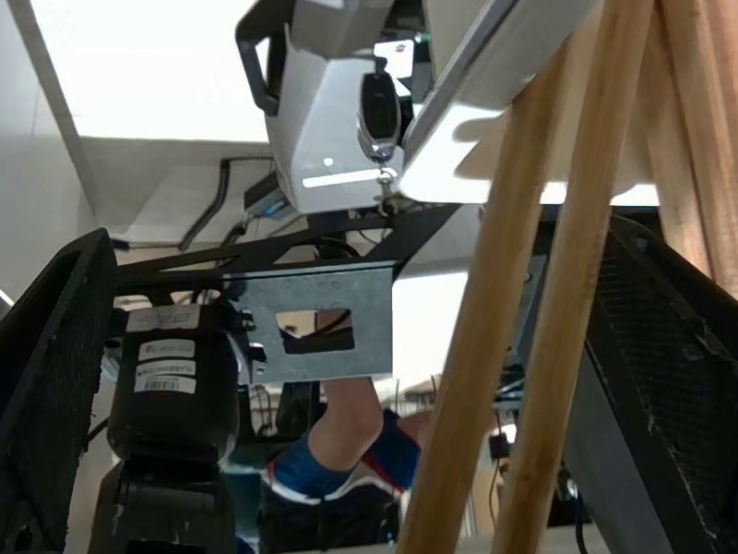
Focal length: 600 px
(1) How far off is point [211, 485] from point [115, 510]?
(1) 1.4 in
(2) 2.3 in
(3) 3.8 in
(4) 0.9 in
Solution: (2) 2.3 in
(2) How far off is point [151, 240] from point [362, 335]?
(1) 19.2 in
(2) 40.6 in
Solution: (2) 40.6 in
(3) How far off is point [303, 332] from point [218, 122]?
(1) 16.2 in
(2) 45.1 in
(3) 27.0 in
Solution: (3) 27.0 in
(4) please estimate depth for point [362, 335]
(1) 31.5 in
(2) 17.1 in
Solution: (2) 17.1 in
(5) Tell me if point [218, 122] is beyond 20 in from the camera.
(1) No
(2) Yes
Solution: (2) Yes
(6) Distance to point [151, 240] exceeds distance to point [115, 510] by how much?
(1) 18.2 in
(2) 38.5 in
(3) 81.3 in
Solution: (2) 38.5 in
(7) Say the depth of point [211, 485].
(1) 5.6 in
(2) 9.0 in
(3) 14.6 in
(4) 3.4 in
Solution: (3) 14.6 in
